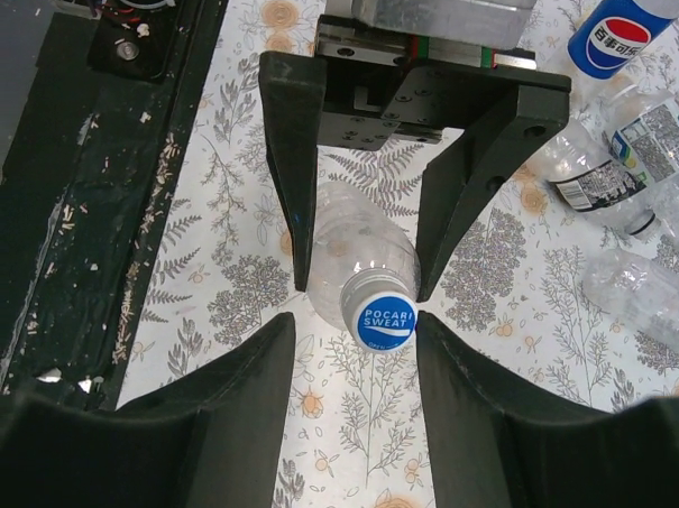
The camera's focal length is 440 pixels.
The left/right gap between the gripper fingers and the Pepsi bottle located at (626, 20) measures 228 millimetres to the right.
The camera depth at the cap located at (379, 311) is 179 millimetres.
The approach-axis offset between the TCP and the Pepsi bottle located at (626, 20) is 319 millimetres.
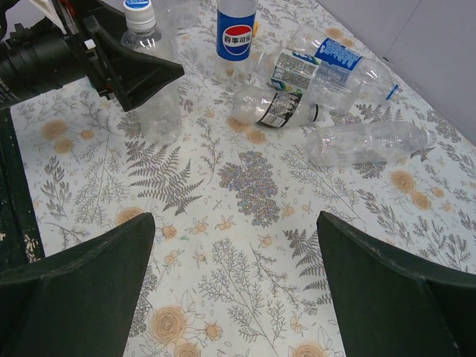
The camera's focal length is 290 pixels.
The left/right gap between the gripper fingers and the cap located at (139, 13) measures 103 millimetres to the left.
The camera depth at the cap located at (139, 13) is 303 millimetres.
The approach-axis offset between the TCP and the Pepsi bottle located at (236, 14) is 374 millimetres.
